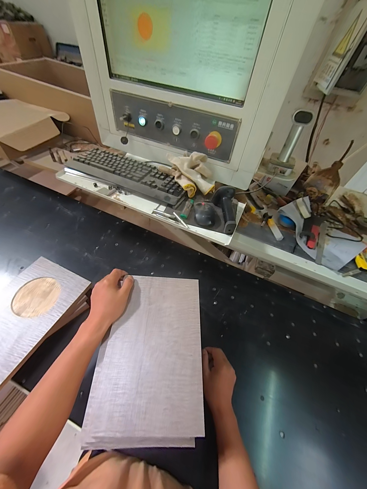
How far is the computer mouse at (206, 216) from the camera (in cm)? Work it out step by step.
Endpoints: (204, 201), (204, 228)
Physical size ≈ 8.0 cm
Size in pixels = 228 - 201 = 27 px
Focal length ≈ 180 px
Depth = focal length × physical size / size in pixels = 180 × 8.0 / 27 = 53.3 cm
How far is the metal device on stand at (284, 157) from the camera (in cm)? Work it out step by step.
Endpoints: (302, 109), (277, 174)
Physical size ≈ 21.2 cm
Size in pixels = √((302 - 277)² + (174 - 109)²) = 70 px
Depth = focal length × physical size / size in pixels = 180 × 21.2 / 70 = 54.5 cm
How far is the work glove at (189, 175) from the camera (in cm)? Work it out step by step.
Endpoints: (158, 169), (209, 169)
Physical size ≈ 17.2 cm
Size in pixels = 209 - 158 = 51 px
Depth = focal length × physical size / size in pixels = 180 × 17.2 / 51 = 60.7 cm
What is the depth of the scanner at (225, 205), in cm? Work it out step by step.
Endpoints: (224, 186), (225, 234)
Physical size ≈ 14.4 cm
Size in pixels = √((225 - 224)² + (234 - 186)²) = 48 px
Depth = focal length × physical size / size in pixels = 180 × 14.4 / 48 = 54.0 cm
